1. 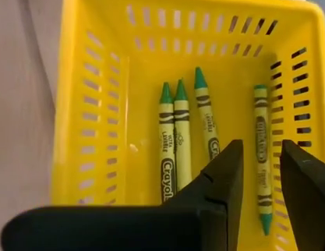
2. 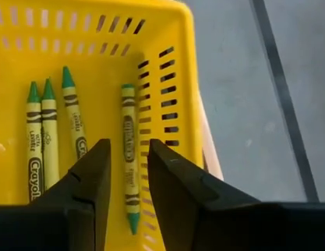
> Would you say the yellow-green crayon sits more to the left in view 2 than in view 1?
yes
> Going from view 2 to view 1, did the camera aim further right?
no
